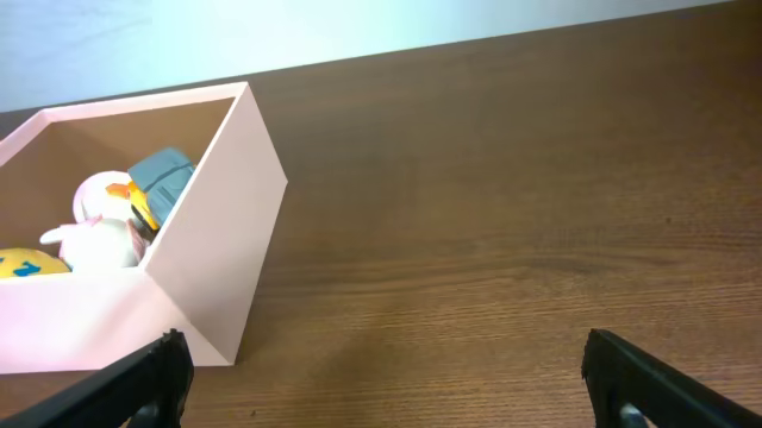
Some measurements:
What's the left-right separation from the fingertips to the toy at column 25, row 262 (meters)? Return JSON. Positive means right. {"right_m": -0.228}
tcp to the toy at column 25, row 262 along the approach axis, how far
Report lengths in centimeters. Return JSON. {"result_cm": 13.8}
